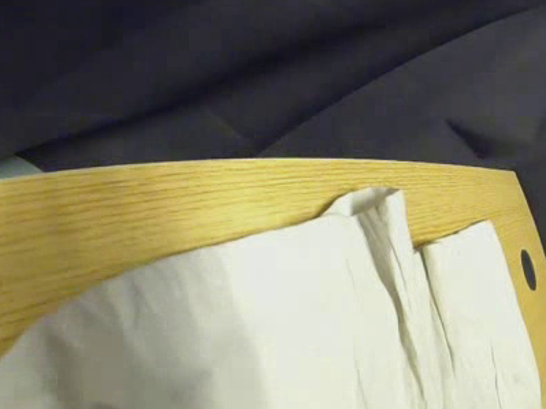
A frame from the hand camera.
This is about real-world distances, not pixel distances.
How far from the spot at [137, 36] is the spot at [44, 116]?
22.9 cm
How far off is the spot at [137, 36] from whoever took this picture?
50.1 cm
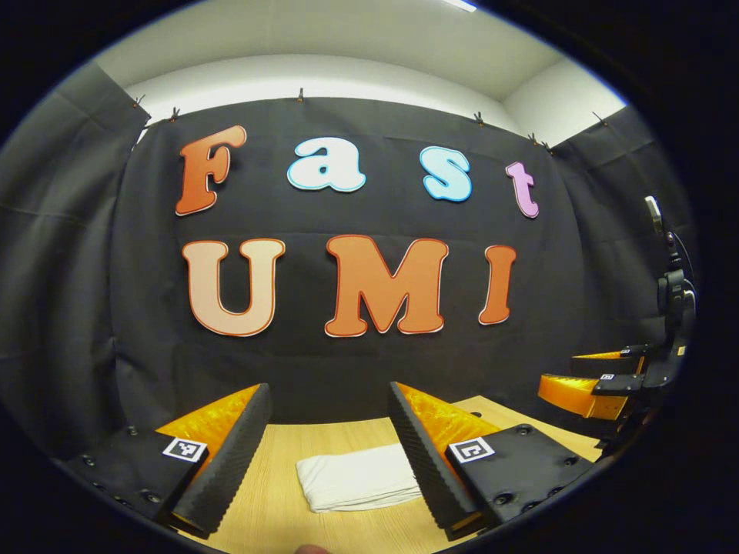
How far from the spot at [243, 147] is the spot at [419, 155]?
55.6 cm
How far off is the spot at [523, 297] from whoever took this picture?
78.8 cm
